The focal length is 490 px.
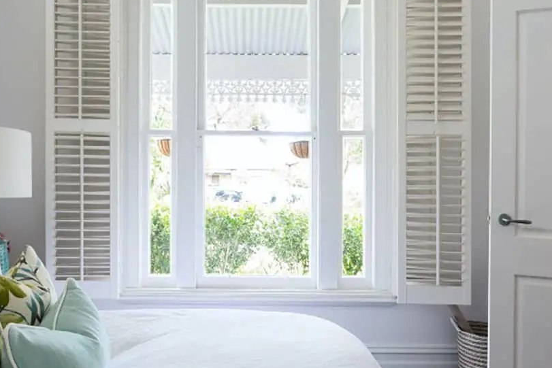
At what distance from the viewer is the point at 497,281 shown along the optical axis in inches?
88.2

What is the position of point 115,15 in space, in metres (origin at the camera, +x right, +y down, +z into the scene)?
(-0.83, -0.87, 2.49)

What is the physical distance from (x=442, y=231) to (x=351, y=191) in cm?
52

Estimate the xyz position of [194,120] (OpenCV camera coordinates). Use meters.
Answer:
(-0.46, -0.35, 2.71)

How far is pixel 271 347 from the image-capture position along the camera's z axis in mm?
1307

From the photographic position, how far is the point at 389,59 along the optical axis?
2769 mm

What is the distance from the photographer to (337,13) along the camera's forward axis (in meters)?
2.77

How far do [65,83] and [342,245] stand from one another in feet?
5.69

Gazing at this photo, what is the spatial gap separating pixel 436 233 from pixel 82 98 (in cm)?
195

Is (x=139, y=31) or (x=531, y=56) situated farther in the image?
(x=139, y=31)

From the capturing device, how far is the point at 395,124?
8.69ft

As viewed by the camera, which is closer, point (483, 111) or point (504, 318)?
point (504, 318)

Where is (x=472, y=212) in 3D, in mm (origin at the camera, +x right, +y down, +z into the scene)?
(1081, 161, 2811)

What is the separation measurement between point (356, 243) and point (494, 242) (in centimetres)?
76

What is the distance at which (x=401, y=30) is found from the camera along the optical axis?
262cm

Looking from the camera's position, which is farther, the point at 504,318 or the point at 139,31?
the point at 139,31

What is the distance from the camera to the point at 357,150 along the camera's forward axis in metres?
2.84

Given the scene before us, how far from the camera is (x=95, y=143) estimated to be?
248 cm

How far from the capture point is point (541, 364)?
217cm

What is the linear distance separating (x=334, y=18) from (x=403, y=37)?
401mm

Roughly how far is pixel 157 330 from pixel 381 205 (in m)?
1.65
